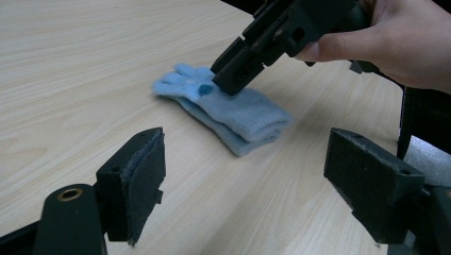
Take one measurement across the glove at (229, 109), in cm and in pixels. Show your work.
Physical span: about 12.8 cm
Edges: (174, 68), (271, 140)
Apparent span = sqrt((271 - 174)^2 + (140 - 68)^2) = 121 px
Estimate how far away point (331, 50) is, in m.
0.162
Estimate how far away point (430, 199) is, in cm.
6.2
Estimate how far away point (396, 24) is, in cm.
15.7
